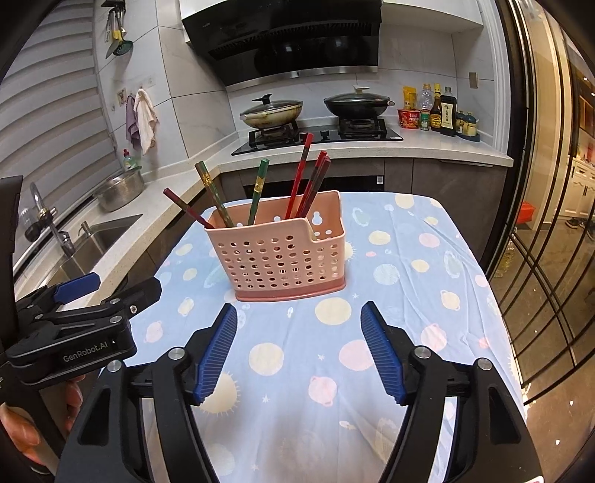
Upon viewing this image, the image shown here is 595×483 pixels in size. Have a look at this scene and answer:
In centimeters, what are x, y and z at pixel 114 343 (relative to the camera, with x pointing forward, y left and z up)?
(7.8, 9.0, -4.6)

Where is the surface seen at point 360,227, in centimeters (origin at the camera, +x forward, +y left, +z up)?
(48.5, -13.3, 4.7)

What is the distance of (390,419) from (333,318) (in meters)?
0.168

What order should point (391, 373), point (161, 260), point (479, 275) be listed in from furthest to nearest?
1. point (161, 260)
2. point (479, 275)
3. point (391, 373)

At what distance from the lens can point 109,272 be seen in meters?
0.397

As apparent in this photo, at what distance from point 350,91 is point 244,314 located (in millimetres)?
1324

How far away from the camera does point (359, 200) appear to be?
0.534 meters

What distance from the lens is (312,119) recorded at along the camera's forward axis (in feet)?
4.052

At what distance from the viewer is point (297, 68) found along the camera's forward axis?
0.988 metres

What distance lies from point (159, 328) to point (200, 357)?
35.6 cm

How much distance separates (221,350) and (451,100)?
1.309m

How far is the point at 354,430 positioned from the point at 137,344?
37.6 centimetres

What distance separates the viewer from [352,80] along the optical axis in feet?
3.423

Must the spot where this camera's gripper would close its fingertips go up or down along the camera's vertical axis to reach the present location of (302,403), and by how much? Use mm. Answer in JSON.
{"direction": "down", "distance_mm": 148}

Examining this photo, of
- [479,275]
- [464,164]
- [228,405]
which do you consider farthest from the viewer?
[464,164]

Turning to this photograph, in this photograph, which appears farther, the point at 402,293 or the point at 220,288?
the point at 220,288

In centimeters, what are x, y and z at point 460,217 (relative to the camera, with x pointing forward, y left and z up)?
(88.8, -75.9, 15.4)

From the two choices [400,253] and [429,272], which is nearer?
[429,272]

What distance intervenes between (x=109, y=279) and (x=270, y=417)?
457 millimetres

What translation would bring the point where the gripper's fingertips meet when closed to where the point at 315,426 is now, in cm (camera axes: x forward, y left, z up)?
(7.9, -1.8, -16.7)

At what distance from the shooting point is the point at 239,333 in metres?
0.324

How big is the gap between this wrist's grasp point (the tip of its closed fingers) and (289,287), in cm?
22.5

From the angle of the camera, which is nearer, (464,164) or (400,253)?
(400,253)

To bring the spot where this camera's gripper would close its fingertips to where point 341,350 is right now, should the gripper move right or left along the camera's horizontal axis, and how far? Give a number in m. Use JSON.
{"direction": "right", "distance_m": 0.056}

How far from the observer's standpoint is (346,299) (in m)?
0.348

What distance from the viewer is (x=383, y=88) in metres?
1.045

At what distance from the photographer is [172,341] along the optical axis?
1.046 ft
